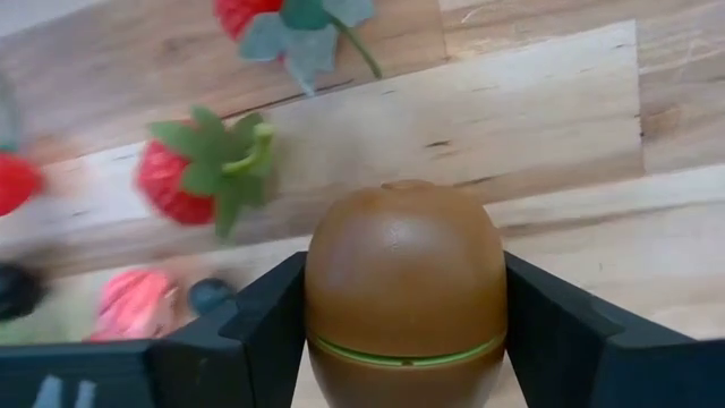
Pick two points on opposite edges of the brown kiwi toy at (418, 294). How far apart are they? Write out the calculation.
True span ≈ 4.7 cm
Opposite edges: (305, 294), (506, 294)
Span in pixels = 506 - 305 = 201 px
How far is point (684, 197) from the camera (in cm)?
11.3
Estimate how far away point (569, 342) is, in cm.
7.1
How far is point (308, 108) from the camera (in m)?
0.116
